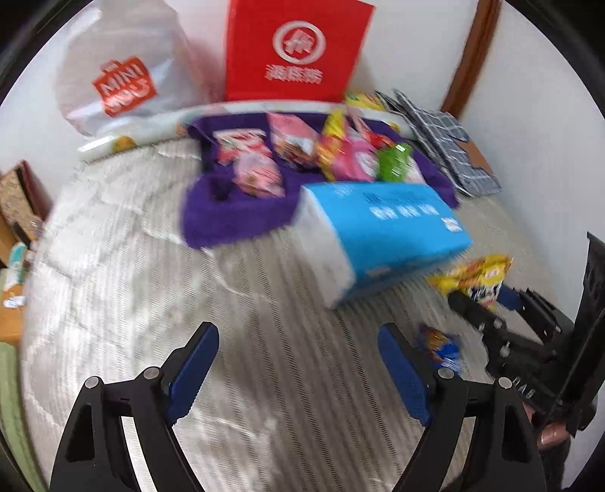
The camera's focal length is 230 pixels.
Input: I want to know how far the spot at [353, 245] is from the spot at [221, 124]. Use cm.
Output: ~26.6 centimeters
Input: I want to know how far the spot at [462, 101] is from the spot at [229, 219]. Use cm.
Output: ~82.1 centimeters
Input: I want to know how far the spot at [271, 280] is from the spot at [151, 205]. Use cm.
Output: ~16.1 centimeters
